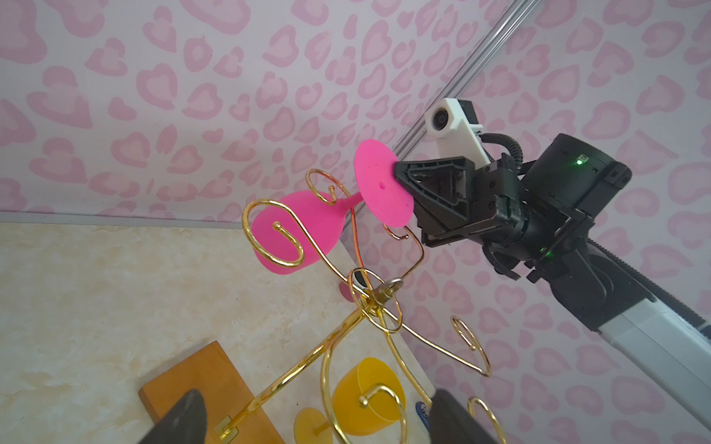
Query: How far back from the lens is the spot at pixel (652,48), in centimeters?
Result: 66.7 centimeters.
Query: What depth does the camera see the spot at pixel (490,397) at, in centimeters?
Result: 77.6 centimeters.
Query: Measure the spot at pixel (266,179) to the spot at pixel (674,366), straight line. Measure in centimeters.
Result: 64.9 centimeters.
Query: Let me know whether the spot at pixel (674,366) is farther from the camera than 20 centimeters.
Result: Yes.
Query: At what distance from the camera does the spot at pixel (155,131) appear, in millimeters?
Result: 455 millimeters.
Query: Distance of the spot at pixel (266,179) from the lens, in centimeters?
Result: 68.1 centimeters.
